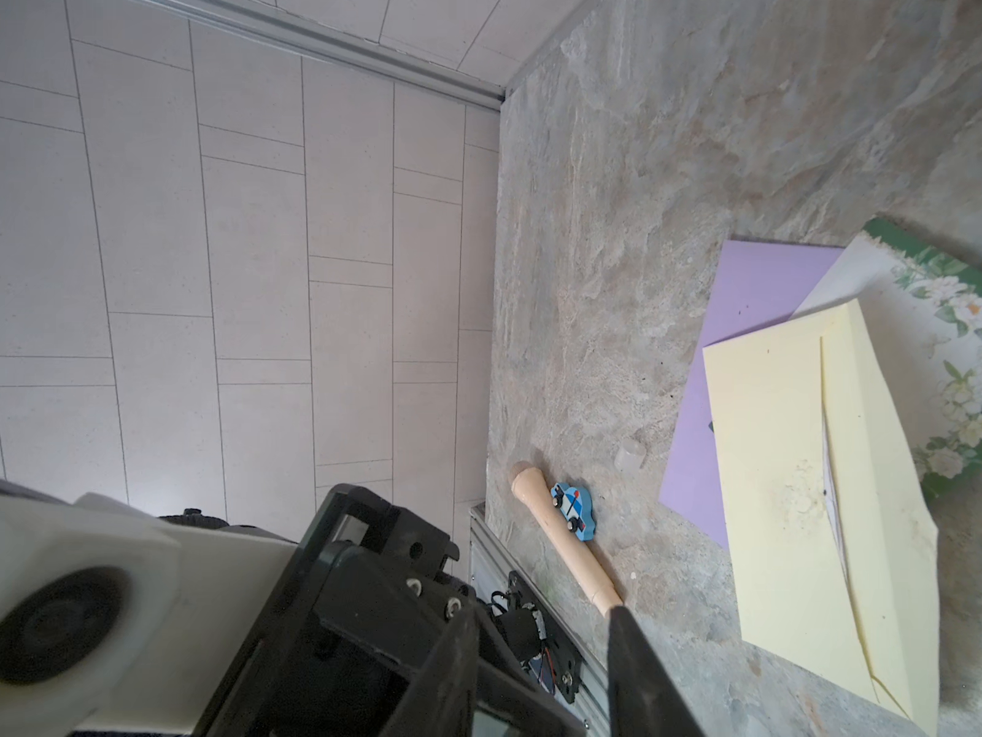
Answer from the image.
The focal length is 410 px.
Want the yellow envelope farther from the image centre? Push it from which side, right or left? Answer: Left
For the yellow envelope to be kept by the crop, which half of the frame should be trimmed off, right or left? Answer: Left
